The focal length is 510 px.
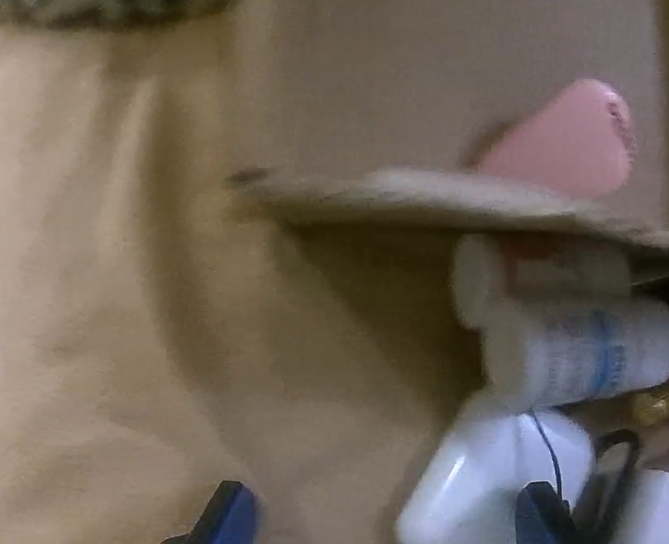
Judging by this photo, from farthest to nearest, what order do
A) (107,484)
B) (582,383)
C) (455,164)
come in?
(455,164), (107,484), (582,383)

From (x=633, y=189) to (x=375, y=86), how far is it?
0.282ft

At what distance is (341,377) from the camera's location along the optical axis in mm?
126

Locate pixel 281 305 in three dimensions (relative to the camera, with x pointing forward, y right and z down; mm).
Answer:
(131, -14, 8)

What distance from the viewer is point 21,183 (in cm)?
14.7

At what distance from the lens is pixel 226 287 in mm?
133

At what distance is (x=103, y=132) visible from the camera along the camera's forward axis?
15.0cm

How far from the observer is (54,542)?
113mm

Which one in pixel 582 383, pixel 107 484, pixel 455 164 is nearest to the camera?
pixel 582 383

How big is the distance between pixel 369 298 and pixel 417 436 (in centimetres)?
3.8

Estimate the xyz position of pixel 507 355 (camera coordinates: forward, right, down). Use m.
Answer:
(0.106, 0.038, 0.018)

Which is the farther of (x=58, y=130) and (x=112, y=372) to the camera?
(x=58, y=130)

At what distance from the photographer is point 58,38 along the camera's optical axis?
0.166 metres

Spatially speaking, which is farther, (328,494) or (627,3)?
(627,3)

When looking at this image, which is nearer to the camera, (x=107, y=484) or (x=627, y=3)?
(x=107, y=484)

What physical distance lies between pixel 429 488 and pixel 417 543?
1.4cm

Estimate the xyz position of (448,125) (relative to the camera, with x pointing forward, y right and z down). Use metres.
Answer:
(0.146, 0.033, -0.045)

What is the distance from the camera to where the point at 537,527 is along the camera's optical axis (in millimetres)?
87

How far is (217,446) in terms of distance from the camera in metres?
0.121

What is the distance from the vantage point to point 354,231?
0.138 m

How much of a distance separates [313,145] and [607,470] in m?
0.122

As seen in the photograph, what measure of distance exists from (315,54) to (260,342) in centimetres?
8.7

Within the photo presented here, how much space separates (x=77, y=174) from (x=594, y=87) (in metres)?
0.155
